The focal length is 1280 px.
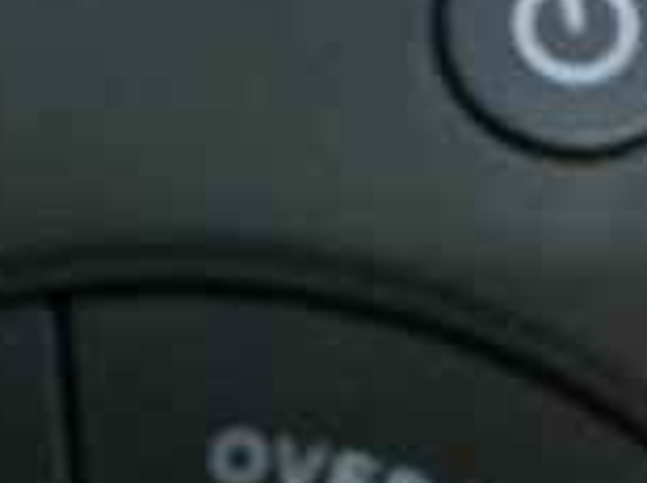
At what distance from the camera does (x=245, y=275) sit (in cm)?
5.4

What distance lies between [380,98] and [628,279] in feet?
0.043

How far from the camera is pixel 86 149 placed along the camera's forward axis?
56 millimetres

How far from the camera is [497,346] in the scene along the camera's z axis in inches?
2.08

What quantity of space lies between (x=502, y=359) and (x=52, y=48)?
0.024 m

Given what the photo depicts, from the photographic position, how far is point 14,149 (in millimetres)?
56

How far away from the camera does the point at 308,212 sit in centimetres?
5.5

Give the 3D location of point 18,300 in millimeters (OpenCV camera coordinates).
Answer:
(-13, 2, 53)

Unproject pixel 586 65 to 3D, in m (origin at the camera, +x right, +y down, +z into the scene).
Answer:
(0.012, -0.008, 0.057)

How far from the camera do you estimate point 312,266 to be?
0.177 feet

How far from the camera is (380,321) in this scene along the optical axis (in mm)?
53

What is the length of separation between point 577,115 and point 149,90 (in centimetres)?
1.9

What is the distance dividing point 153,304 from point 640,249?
2.1cm

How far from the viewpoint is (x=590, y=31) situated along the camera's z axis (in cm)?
5.7

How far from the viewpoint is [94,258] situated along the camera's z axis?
0.054 m

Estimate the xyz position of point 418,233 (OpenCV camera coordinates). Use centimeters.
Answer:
(0.4, 0.0, 5.5)
